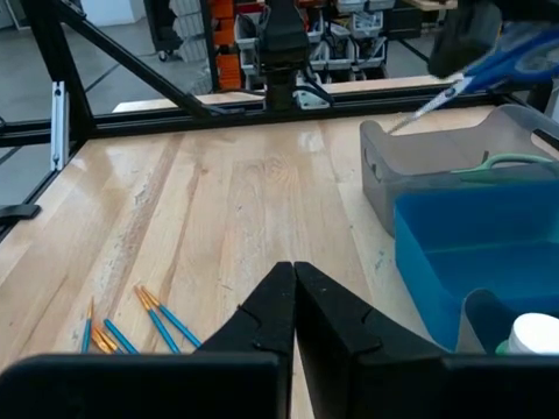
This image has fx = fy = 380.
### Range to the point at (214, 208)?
It's 0.466 m away.

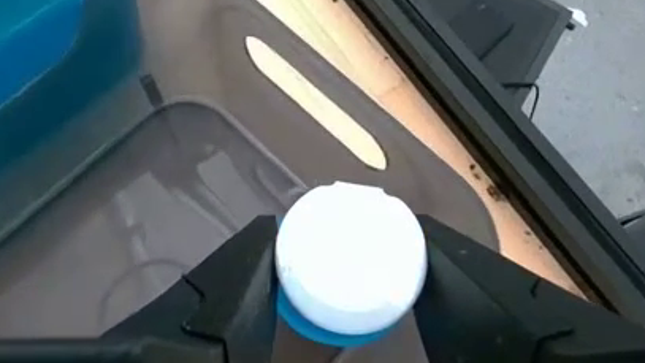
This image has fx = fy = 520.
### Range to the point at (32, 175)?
It's 0.192 m away.

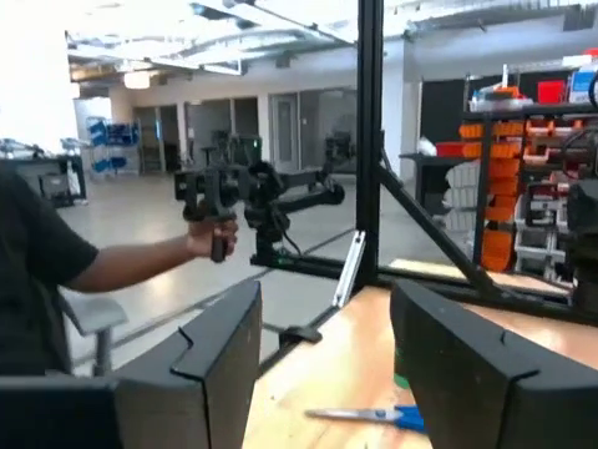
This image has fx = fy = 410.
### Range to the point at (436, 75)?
It's 4.887 m away.

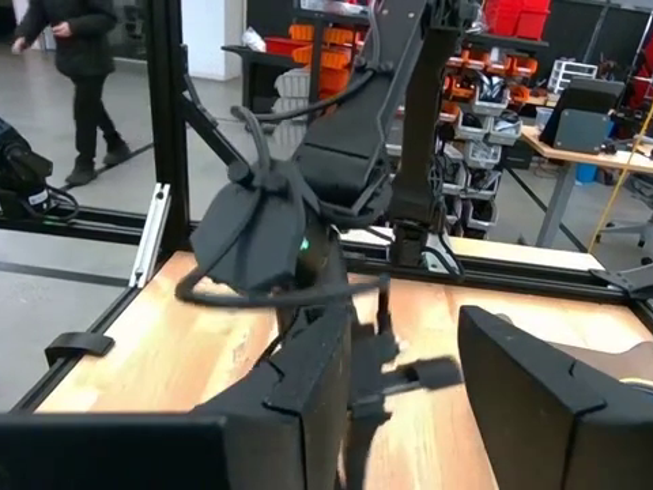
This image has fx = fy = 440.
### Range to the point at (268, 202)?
It's 0.249 m away.

